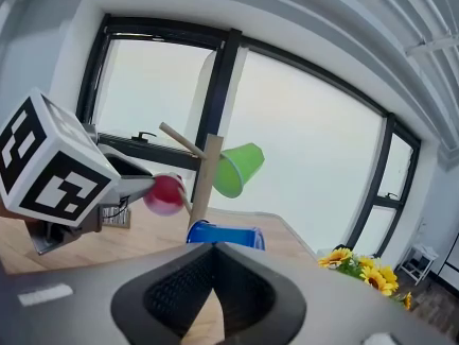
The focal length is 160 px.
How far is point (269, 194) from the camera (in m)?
1.189
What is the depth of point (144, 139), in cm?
104.4
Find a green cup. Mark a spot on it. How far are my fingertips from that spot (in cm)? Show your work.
Where the fingertips would meet: at (204, 239), depth ≈ 10.7 cm
Green cup: at (239, 164), depth ≈ 20.6 cm
Ahead = object depth - fingertip depth = 20.6 - 10.7 = 9.9 cm
Right of the fingertips ≈ 3.9 cm
Down from the fingertips ≈ -5.3 cm
Distance = √(ahead² + right² + down²) = √(9.9² + 3.9² + (-5.3)²) = 11.9 cm
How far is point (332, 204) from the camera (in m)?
1.259
